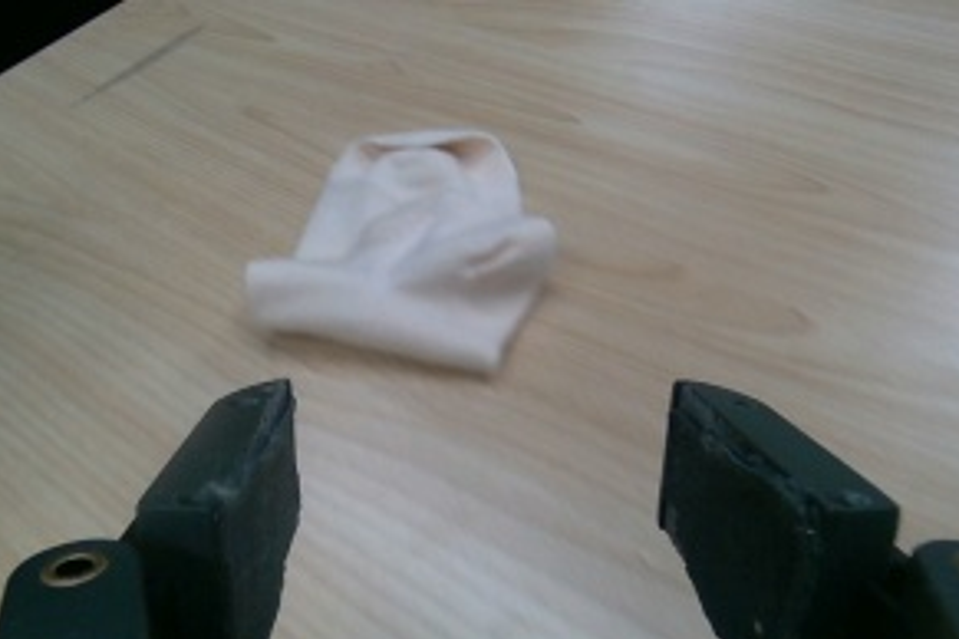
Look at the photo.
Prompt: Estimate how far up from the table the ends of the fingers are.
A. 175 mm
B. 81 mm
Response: B.

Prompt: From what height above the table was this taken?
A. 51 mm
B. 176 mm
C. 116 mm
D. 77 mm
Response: B.

